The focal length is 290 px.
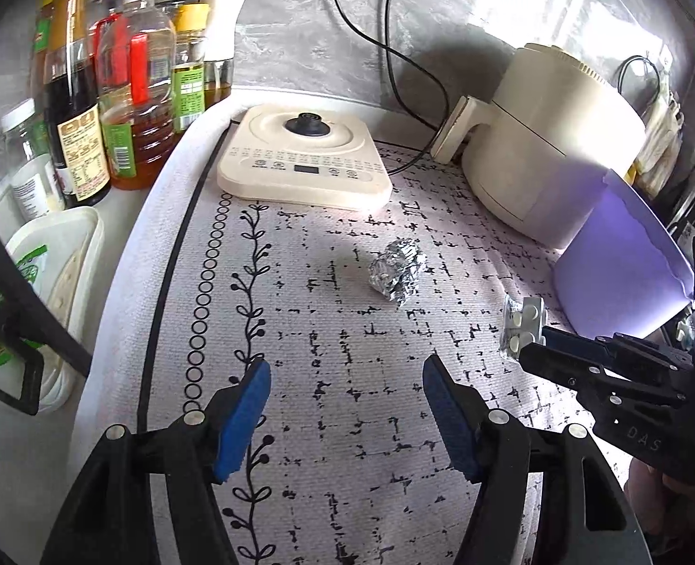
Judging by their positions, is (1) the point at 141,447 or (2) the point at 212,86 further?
(2) the point at 212,86

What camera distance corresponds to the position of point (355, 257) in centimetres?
24.2

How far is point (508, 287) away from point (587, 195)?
7.23 inches

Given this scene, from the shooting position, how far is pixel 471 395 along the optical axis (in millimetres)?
85

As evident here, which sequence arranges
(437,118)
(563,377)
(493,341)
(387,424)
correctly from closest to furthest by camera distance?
(563,377) → (387,424) → (493,341) → (437,118)

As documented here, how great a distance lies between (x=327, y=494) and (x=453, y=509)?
81mm

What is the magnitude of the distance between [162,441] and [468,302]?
244mm

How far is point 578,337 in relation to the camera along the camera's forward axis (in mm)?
138

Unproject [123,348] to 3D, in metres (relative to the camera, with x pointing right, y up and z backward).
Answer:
(-0.138, -0.040, -0.137)

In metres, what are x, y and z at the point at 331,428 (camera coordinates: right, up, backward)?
(-0.009, -0.083, -0.152)

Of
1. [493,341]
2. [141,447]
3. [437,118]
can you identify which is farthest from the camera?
[437,118]

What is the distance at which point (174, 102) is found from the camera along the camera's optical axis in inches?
8.26

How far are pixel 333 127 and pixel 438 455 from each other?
0.37m

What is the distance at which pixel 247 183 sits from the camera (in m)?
0.23

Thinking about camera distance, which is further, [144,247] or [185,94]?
[185,94]

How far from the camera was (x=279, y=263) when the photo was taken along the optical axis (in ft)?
0.71

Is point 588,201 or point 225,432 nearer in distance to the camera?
point 225,432

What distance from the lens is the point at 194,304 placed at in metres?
0.18

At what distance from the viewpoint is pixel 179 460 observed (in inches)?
2.12

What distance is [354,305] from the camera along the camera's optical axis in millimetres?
211

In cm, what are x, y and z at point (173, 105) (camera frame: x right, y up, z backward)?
(-17.2, 17.8, -21.2)

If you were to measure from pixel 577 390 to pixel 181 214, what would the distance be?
1.020 ft

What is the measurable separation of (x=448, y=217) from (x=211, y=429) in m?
0.32
